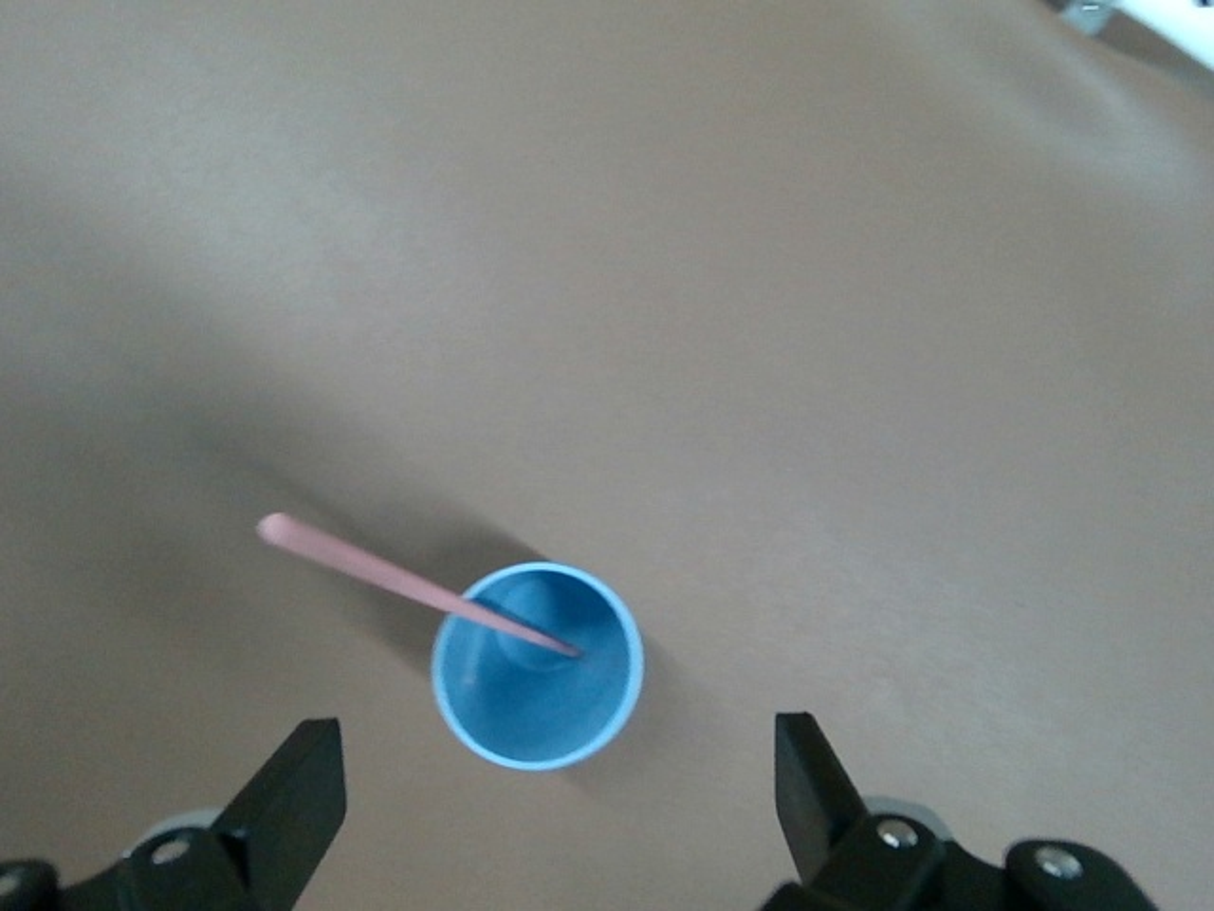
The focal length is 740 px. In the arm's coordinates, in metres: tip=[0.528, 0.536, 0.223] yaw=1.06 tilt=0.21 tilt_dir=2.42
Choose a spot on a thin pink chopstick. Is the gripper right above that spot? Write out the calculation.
Thin pink chopstick: pixel (427, 593)
Where the gripper would land: (569, 615)
Offset right in the image ≈ -0.045 m
Offset up in the image ≈ 0.024 m
Image right, in the arm's axes = (cos(yaw), sin(yaw)) = (cos(1.06), sin(1.06)) = (0.489, 0.872)
Image up, in the arm's axes = (-sin(yaw), cos(yaw)) = (-0.872, 0.489)
Move = offset right × image right + offset up × image up = -0.045 × (0.489, 0.872) + 0.024 × (-0.872, 0.489) = (-0.043, -0.028) m
Goal = tip + move = (0.528, 0.536) + (-0.043, -0.028) = (0.485, 0.508) m
Distance to move = √((-0.043)² + (-0.028)²) = 0.051 m
Lined up (within 0.02 m)? 0.051 ≥ 0.02, so no
